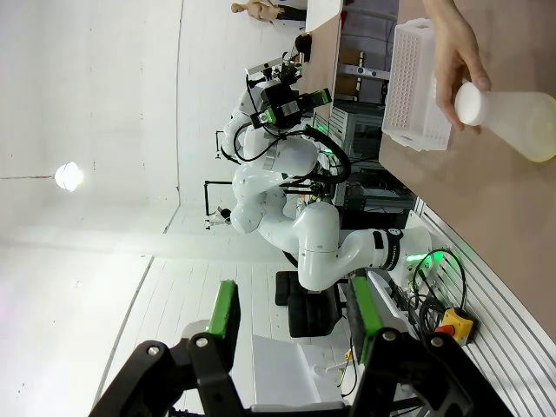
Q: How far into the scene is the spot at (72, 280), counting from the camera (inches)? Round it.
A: The depth of the spot at (72, 280) is 105 in.
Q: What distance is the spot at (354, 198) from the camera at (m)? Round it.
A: The distance from the camera to the spot at (354, 198) is 2.06 m.
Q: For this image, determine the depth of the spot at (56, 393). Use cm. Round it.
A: In camera coordinates, the spot at (56, 393) has a depth of 157 cm.
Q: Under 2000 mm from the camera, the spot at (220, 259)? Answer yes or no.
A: no
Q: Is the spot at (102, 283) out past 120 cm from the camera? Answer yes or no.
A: yes
